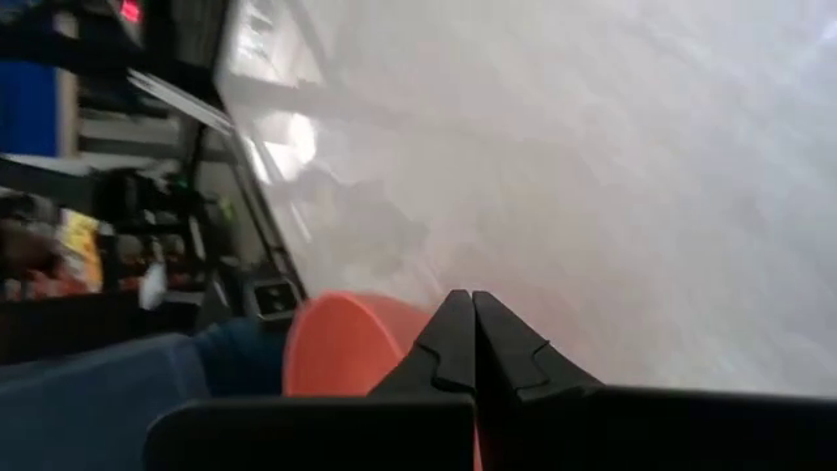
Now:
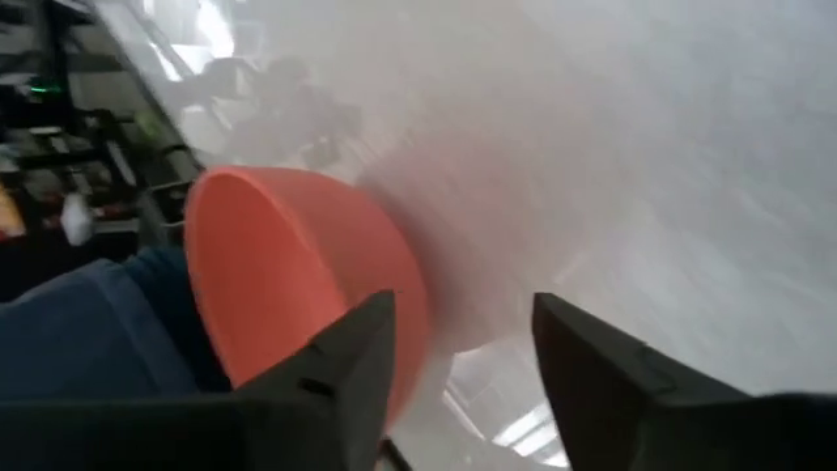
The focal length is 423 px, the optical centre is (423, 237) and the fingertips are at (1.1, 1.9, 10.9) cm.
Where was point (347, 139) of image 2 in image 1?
[411, 251]
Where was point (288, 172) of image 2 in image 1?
[386, 300]
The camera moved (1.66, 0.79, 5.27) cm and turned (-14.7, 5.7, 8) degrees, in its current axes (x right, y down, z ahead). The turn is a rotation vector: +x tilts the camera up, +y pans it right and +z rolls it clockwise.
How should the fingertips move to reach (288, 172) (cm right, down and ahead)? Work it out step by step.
In image 1: (386, 300)
Lens distortion: small
With the camera's turn undone = (386, 300) rotated by (14.7, -5.7, -8) degrees = (345, 199)
Disparity in x = 345 − 288 = 57 px
Pixels from centre = 345 − 423 = -78 px
Depth = (focal length × move right − pixels from centre × move ahead) ÷ disparity = (423 × 1.66 − (-78) × 5.27) ÷ 57 = (702.18 − (-411.06)) ÷ 57 = 1113.24 ÷ 57 = 19.5 cm
Right of the camera = (x − centre x) × depth ÷ focal length = (288 − 423) × 19.5 ÷ 423 = -6.2 cm
Down from the camera = (y − centre y) × depth ÷ focal length = (172 − 237) × 19.5 ÷ 423 = -3.0 cm
From the fingertips = (right, down, depth) − fingertips = (-6.2, -3.0, 19.5) − (1.1, 1.9, 10.9) = (-7.3, -4.9, 8.6) cm
Between the fingers? no
